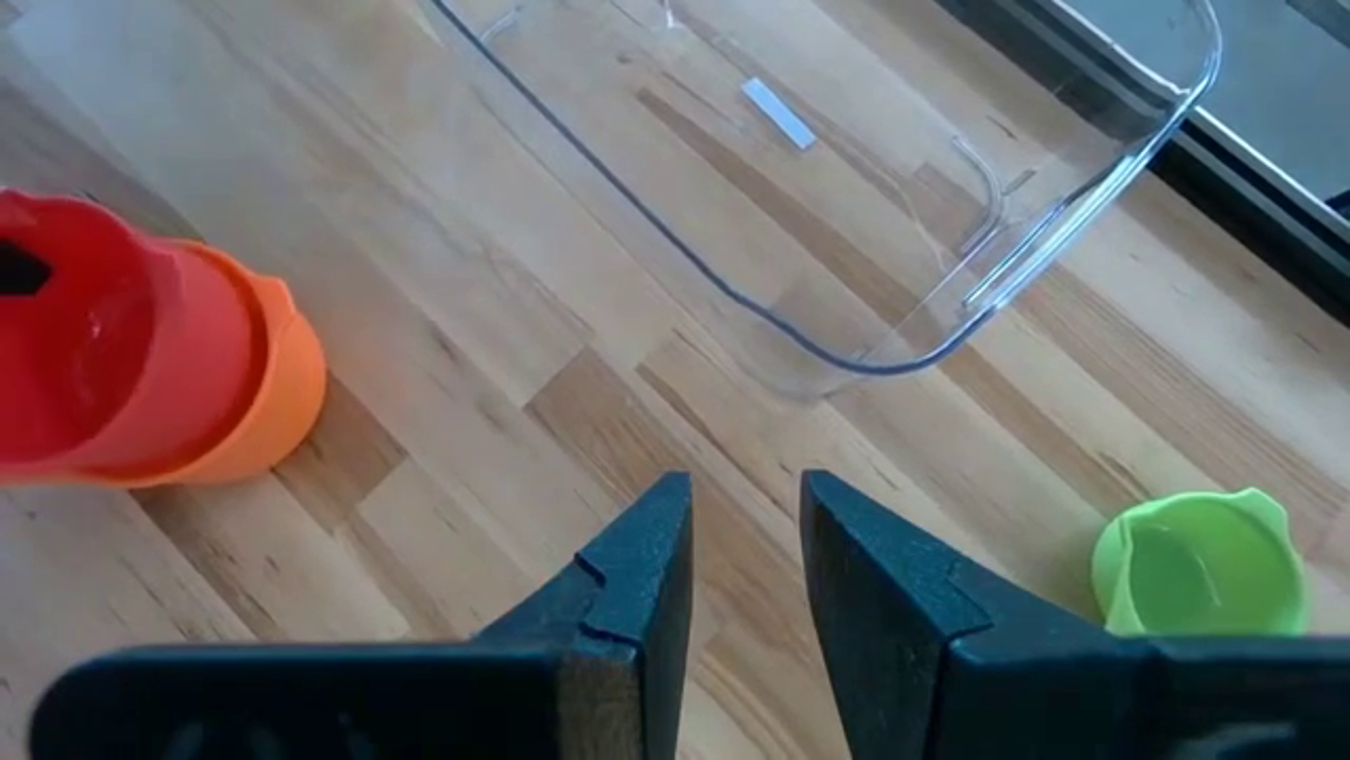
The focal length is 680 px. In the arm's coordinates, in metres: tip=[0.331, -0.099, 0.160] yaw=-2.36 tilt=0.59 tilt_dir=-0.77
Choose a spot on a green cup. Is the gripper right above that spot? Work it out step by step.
Green cup: pixel (1197, 566)
Going straight down, the gripper lands at: (720, 526)
Error right in the picture: about 0.192 m
Error up in the picture: about -0.014 m
Picture right, in the arm's axes = (cos(yaw), sin(yaw)) = (cos(-2.36), sin(-2.36)) = (-0.710, -0.704)
Picture up, in the arm's axes = (-sin(yaw), cos(yaw)) = (0.704, -0.710)
Move = error right * picture right + error up * picture up = 0.192 * (-0.710, -0.704) + (-0.014) * (0.704, -0.710) = (-0.146, -0.125) m
Target = tip + move = (0.331, -0.099) + (-0.146, -0.125) = (0.185, -0.224) m
Length of the move = sqrt((-0.146)^2 + (-0.125)^2) = 0.192 m
Lined up (within 0.02 m)? 0.192 >= 0.02, so no
